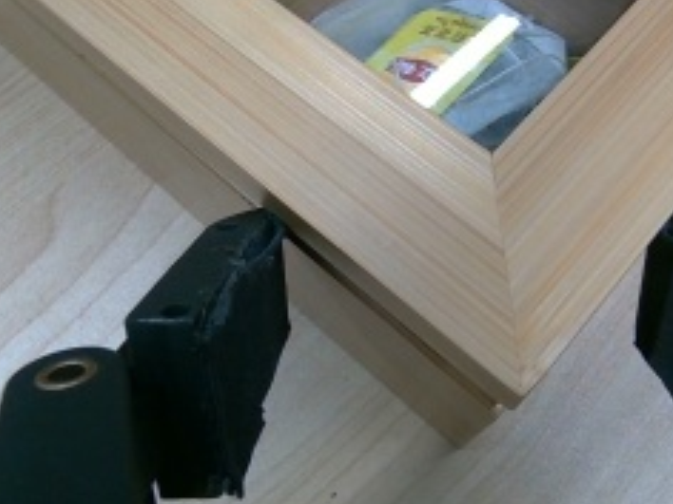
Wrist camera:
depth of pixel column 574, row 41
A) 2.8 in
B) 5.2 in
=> B
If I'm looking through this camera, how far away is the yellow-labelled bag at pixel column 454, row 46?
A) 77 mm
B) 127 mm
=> B
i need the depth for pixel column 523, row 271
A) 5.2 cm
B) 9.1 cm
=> B
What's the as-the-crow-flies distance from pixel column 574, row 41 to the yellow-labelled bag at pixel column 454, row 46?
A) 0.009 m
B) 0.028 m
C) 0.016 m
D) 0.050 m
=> B
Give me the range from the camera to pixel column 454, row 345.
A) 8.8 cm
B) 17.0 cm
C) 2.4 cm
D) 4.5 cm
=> A
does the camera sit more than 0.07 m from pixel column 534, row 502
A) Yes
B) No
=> A
